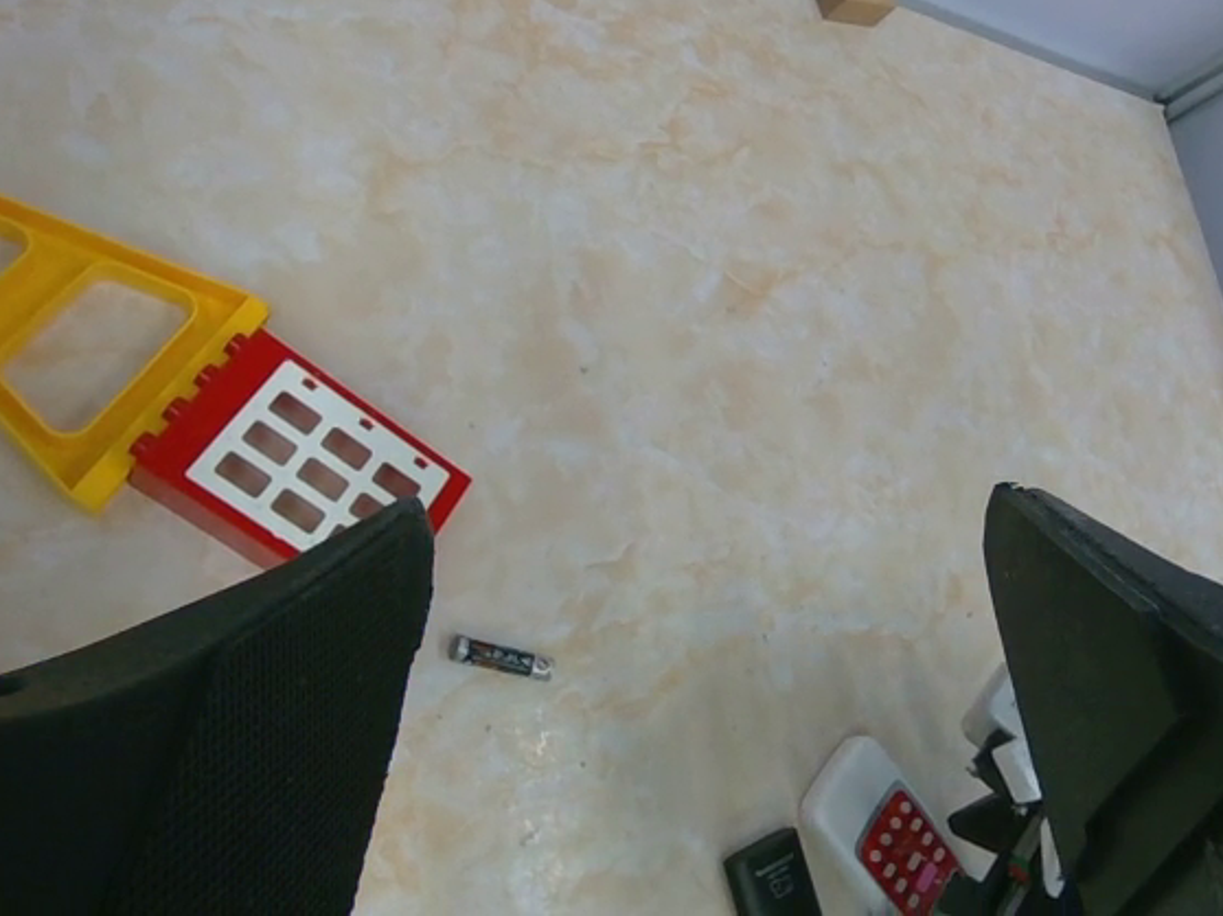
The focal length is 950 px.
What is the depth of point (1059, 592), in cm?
11.8
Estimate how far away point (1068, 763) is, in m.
0.115
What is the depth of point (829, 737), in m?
0.461
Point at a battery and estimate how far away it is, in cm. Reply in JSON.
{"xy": [470, 651], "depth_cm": 37.2}
